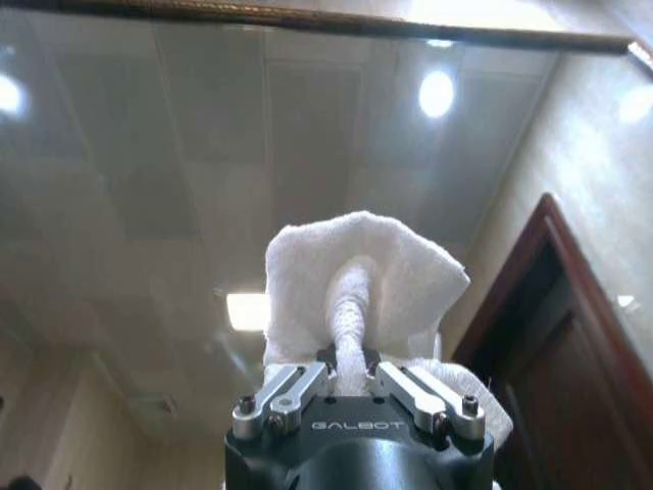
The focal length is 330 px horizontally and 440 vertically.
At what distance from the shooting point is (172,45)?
2.813 feet

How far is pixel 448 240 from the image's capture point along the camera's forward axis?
1370 mm
